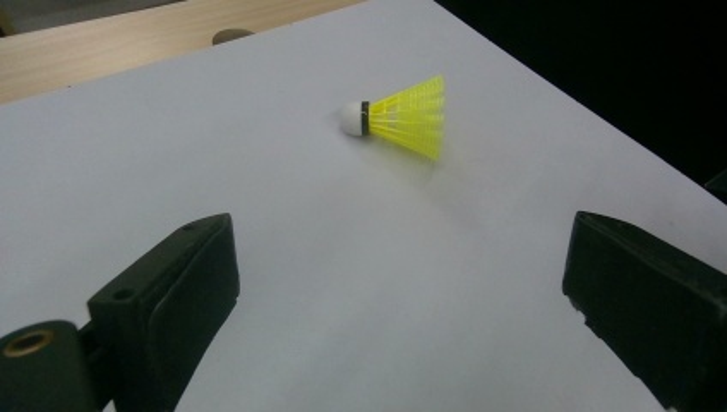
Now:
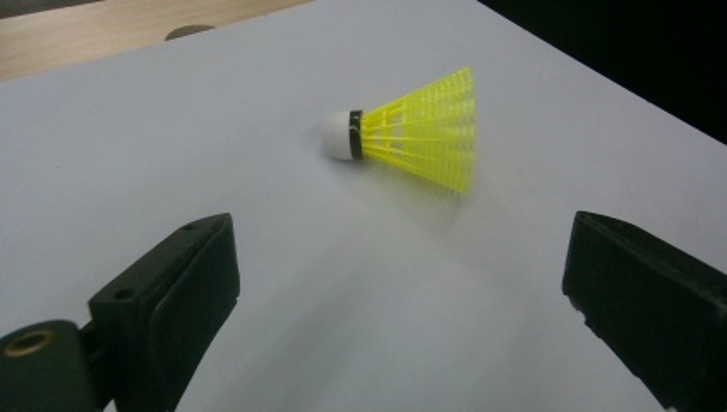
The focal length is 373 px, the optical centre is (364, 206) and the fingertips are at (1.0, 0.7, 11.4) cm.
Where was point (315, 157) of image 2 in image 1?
[333, 134]
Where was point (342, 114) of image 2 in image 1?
[355, 103]
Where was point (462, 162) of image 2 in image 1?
[435, 138]
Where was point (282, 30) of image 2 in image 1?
[306, 37]
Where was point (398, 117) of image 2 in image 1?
[394, 107]
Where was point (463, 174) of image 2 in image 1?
[436, 146]
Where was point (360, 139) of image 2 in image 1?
[368, 121]
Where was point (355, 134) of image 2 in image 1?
[365, 117]
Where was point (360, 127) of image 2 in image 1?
[369, 113]
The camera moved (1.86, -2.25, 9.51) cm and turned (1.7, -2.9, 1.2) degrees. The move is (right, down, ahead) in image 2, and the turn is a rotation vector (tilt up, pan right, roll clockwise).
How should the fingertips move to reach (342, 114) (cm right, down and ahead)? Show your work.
In image 1: (355, 103)
Lens distortion: small
With the camera's turn undone = (355, 103) rotated by (-1.7, 2.9, -1.2) degrees = (372, 115)
Parallax in x = 372 - 342 = 30 px
Pixels from centre = 372 - 364 = 8 px
Depth = (focal length * move right - pixels from centre * move ahead) / parallax = (373 * 1.86 - 8 * 9.51) / 30 = (693.78 - 76.08) / 30 = 617.7 / 30 = 20.6 cm
Right of the camera = (x - centre x) * depth / focal length = (342 - 364) * 20.6 / 373 = -1.2 cm
Down from the camera = (y - centre y) * depth / focal length = (114 - 206) * 20.6 / 373 = -5.1 cm
Offset = (right, down, depth) - fingertips = (-1.2, -5.1, 20.6) - (1.0, 0.7, 11.4) = (-2.2, -5.8, 9.2) cm
Between the fingers? no
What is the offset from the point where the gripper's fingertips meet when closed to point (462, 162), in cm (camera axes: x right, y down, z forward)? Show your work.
In image 1: (435, 138)
Lens distortion: small
With the camera's turn undone = (435, 138) rotated by (-1.7, 2.9, -1.2) degrees = (453, 147)
Parallax in y = 147 - 162 = -15 px
Pixels from centre = 147 - 206 = -59 px
Depth = (focal length * move down - pixels from centre * move ahead) / parallax = (373 * (-2.25) - (-59) * 9.51) / (-15) = (-839.25 - (-561.09)) / (-15) = -278.16 / (-15) = 18.5 cm
Right of the camera = (x - centre x) * depth / focal length = (462 - 364) * 18.5 / 373 = 4.9 cm
Down from the camera = (y - centre y) * depth / focal length = (162 - 206) * 18.5 / 373 = -2.2 cm
Offset = (right, down, depth) - fingertips = (4.9, -2.2, 18.5) - (1.0, 0.7, 11.4) = (3.9, -2.9, 7.1) cm
Between the fingers? no
